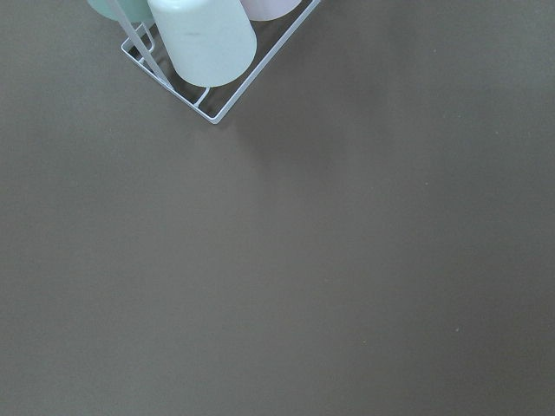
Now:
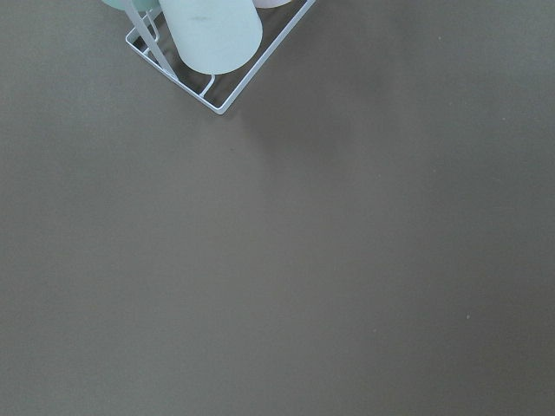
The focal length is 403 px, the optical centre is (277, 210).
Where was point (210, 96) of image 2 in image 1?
[204, 106]
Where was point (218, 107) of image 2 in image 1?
[212, 117]
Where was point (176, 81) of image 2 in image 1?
[171, 89]
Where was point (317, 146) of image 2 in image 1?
[311, 157]
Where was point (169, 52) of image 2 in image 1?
[164, 61]
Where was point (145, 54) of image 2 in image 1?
[140, 62]
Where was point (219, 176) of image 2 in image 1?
[213, 185]
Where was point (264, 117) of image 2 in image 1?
[258, 127]
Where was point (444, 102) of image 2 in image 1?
[437, 115]
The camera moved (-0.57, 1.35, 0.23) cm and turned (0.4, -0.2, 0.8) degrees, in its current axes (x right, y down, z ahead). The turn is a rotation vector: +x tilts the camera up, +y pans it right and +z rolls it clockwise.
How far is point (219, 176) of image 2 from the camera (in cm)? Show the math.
Match in image 1: (213, 185)
Lens distortion: small
Without the rotation = (213, 185) rotated by (-0.4, 0.2, -0.8) degrees = (214, 189)
Parallax in y = 189 - 176 = 13 px
Pixels from centre = 189 - 210 = -21 px
Depth = (focal length × move down - pixels from centre × move ahead) / parallax = (403 × 1.35 - (-21) × 0.23) / 13 = (544.05 - (-4.83)) / 13 = 548.88 / 13 = 42.2 cm
